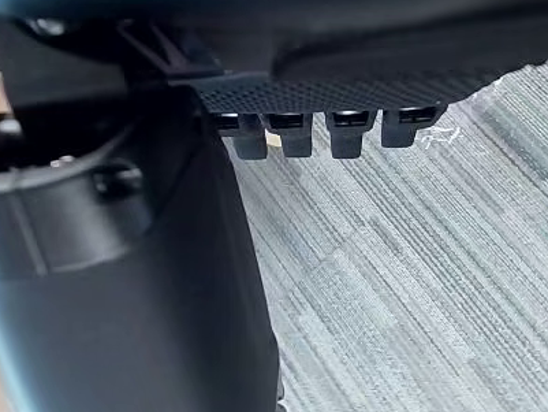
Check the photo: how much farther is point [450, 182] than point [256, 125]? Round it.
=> 46 centimetres.
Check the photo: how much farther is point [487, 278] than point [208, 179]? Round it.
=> 48 centimetres.
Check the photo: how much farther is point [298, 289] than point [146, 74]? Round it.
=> 65 centimetres.
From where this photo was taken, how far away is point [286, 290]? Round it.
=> 72 centimetres.
